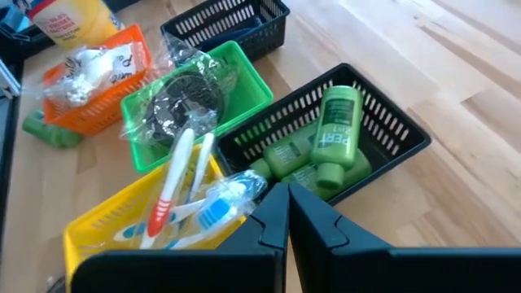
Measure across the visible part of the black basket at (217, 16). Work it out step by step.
True size ≈ 17.5 cm
Opposite edges: (161, 30), (284, 30)
Size in the image = 284 − 161 = 123 px
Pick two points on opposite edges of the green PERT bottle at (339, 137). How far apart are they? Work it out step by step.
True size ≈ 3.5 cm
Opposite edges: (317, 133), (357, 141)
Size in the image = √((357 − 317)² + (141 − 133)²) = 41 px
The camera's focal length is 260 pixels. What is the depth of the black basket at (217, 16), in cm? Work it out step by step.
Depth = focal length × true size ÷ size in the image = 260 × 17.5 ÷ 123 = 37.0 cm
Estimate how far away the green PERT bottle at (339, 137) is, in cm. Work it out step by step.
Depth = focal length × true size ÷ size in the image = 260 × 3.5 ÷ 41 = 22.2 cm
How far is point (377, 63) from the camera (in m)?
0.319
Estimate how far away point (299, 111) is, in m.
0.269
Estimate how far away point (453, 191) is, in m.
0.232
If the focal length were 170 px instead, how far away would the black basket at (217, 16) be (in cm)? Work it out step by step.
Depth = focal length × true size ÷ size in the image = 170 × 17.5 ÷ 123 = 24.2 cm
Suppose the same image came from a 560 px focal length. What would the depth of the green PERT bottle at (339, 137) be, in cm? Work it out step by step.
Depth = focal length × true size ÷ size in the image = 560 × 3.5 ÷ 41 = 47.8 cm
